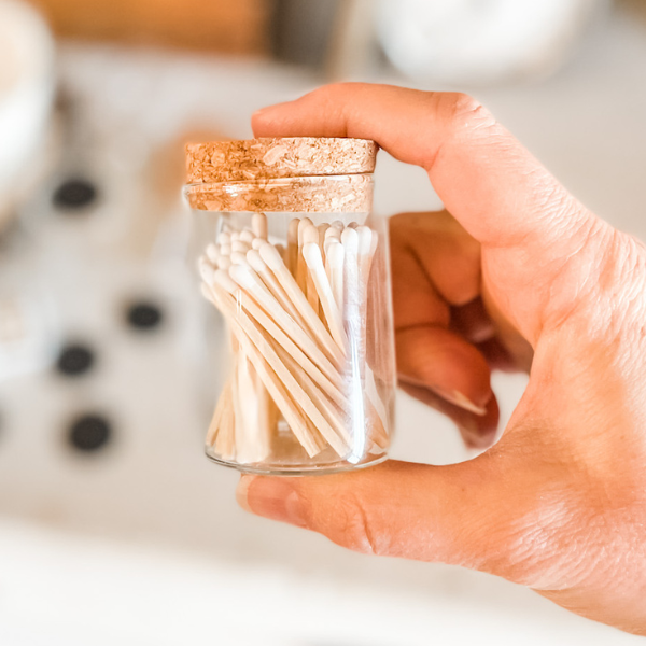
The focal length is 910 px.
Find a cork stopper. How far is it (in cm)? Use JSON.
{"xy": [281, 176], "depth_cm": 21.1}
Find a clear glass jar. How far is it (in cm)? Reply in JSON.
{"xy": [294, 303], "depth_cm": 21.6}
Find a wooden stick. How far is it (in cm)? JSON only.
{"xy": [277, 379], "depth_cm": 21.7}
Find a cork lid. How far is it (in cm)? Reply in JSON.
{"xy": [279, 158], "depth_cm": 20.9}
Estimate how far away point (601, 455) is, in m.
0.21
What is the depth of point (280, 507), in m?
0.23
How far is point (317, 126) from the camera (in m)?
0.25
